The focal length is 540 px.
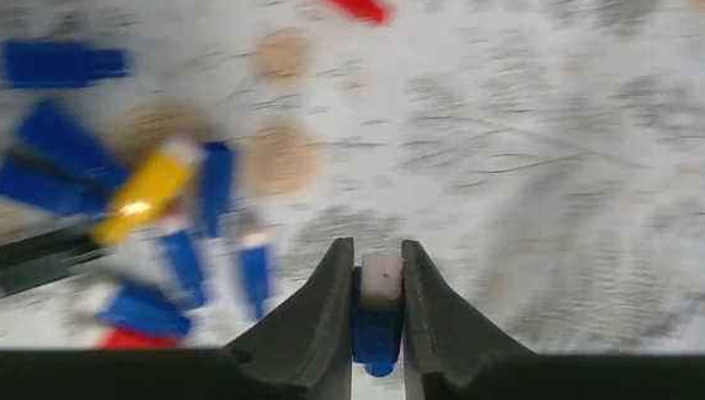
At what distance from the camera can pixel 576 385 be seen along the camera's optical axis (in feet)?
0.10

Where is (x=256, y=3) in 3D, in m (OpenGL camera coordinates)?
(-0.032, 0.067, -0.185)

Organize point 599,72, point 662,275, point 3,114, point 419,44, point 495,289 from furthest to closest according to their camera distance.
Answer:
point 662,275, point 495,289, point 599,72, point 419,44, point 3,114

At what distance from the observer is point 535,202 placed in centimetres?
27.7

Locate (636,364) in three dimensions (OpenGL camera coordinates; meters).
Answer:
(0.018, -0.010, -0.033)

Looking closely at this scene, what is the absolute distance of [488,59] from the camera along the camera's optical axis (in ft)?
0.77

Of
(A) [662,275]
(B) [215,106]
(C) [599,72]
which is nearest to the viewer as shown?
(B) [215,106]

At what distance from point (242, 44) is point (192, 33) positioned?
0.02 metres

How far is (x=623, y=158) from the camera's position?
0.29 meters

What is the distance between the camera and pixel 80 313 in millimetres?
197

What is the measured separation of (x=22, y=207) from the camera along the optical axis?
17.8 cm

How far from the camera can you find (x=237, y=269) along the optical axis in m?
0.21

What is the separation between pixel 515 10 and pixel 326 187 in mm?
113

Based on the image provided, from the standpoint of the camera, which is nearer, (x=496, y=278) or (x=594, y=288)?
(x=496, y=278)

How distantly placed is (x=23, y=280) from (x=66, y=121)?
0.05 meters

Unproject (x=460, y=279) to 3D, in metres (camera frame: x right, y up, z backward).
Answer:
(0.055, -0.040, -0.272)

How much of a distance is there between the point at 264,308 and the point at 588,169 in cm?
18.6

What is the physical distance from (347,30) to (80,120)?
9.6 centimetres

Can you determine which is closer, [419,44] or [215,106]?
[215,106]

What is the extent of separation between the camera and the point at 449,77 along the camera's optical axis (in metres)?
0.23

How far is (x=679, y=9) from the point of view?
0.900ft

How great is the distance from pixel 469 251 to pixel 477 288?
0.079 ft

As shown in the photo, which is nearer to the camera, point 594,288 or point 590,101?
point 590,101
